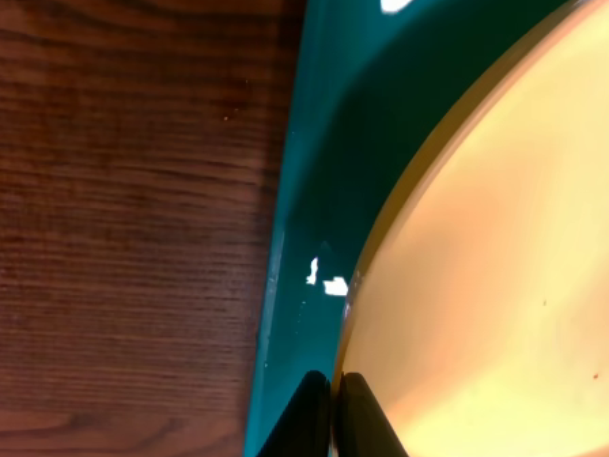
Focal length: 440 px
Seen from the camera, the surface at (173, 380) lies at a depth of 6.7 inches.
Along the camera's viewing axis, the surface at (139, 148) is 5.1 inches out.
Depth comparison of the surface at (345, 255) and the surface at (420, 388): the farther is the surface at (345, 255).
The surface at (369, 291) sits 3.9 inches from the camera.
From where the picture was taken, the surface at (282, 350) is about 6.4 inches away.
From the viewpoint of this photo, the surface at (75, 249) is 5.7 inches away.
